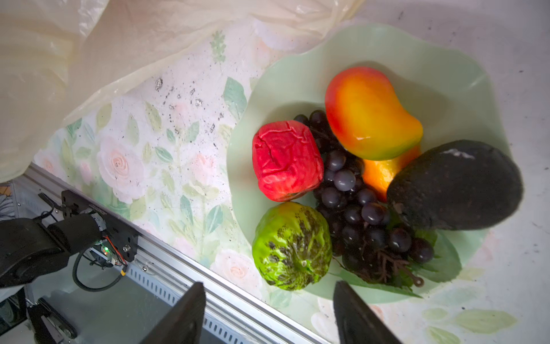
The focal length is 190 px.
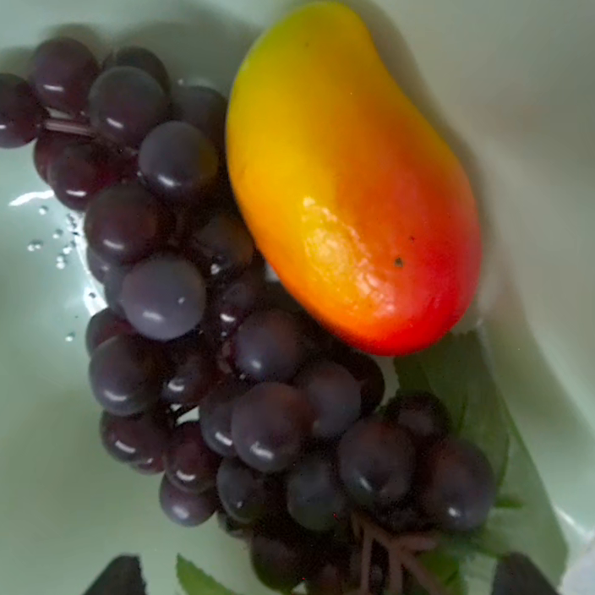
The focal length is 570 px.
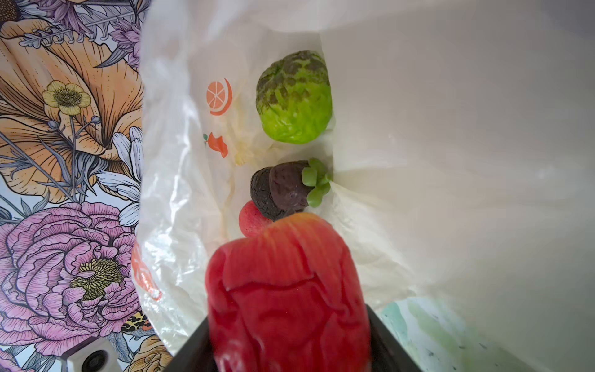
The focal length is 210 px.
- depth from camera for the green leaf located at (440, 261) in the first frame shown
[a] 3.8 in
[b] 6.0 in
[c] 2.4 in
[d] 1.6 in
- b
